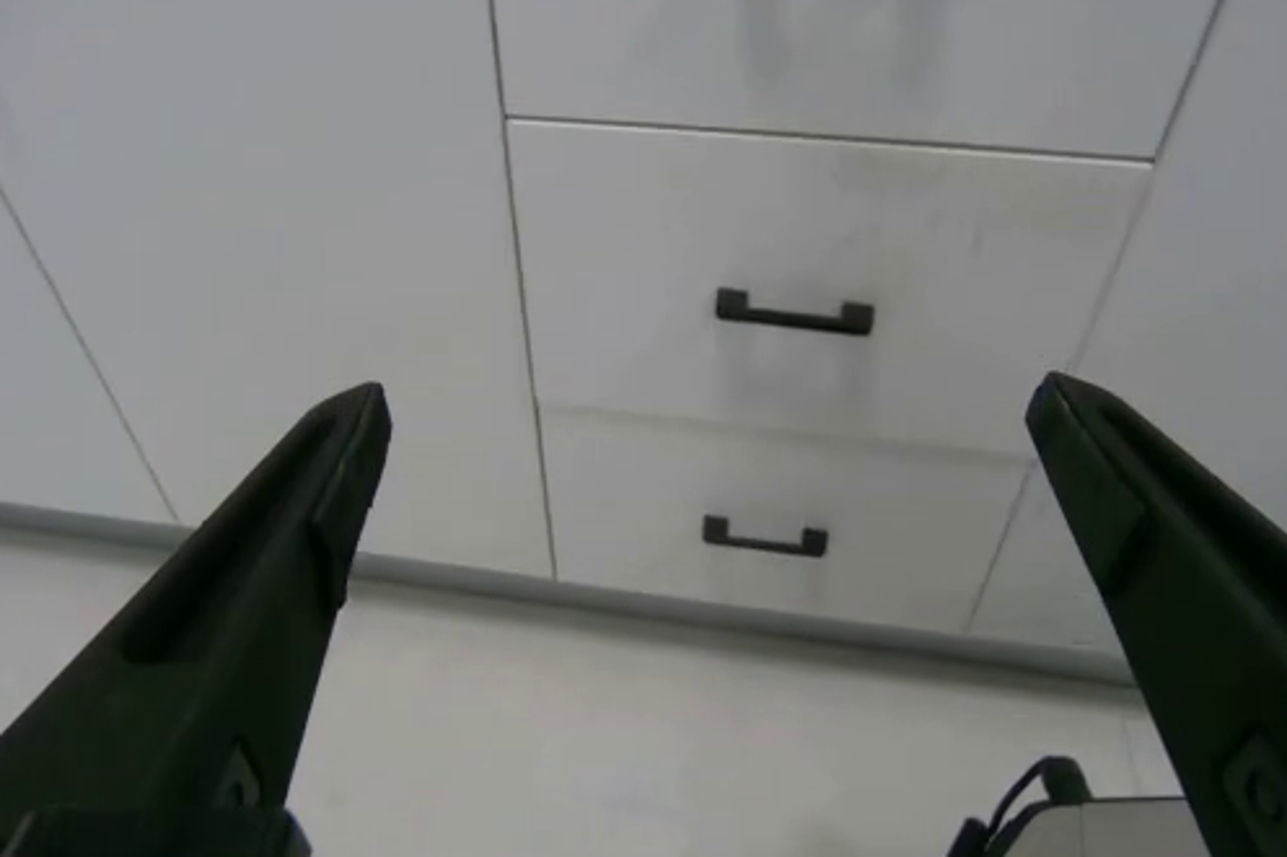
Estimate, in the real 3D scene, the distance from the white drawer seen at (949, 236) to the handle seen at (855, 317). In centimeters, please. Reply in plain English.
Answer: Straight-line distance, the white drawer seen at (949, 236) to the handle seen at (855, 317): 7.1 cm.
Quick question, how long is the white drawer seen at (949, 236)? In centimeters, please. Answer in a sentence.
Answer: The real-world length of the white drawer seen at (949, 236) comes to approximately 35.7 cm.
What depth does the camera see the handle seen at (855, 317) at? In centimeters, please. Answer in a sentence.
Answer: In camera coordinates, the handle seen at (855, 317) has a depth of 53.4 cm.
